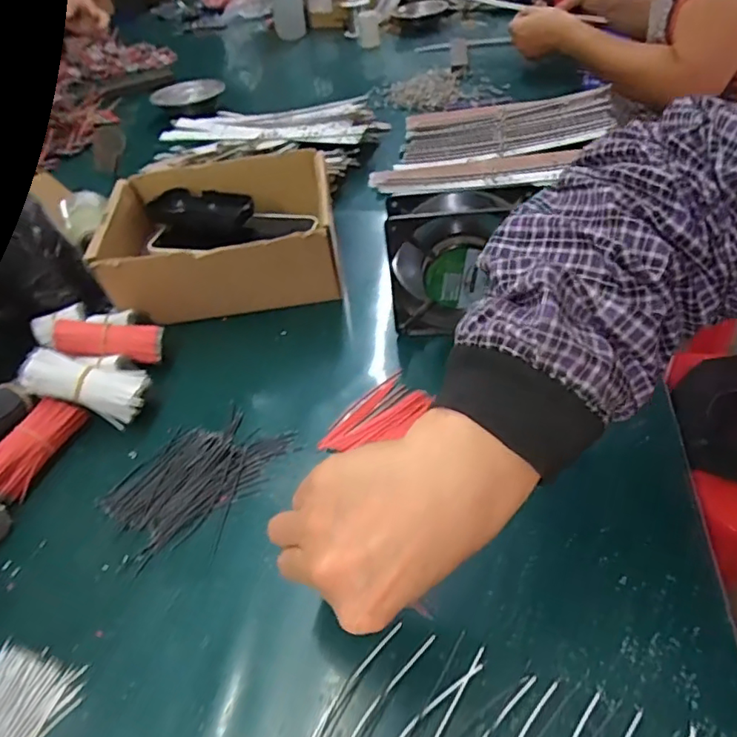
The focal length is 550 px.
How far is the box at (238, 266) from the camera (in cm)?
56.8
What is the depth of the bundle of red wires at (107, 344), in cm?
48.6
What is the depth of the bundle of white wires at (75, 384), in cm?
44.3
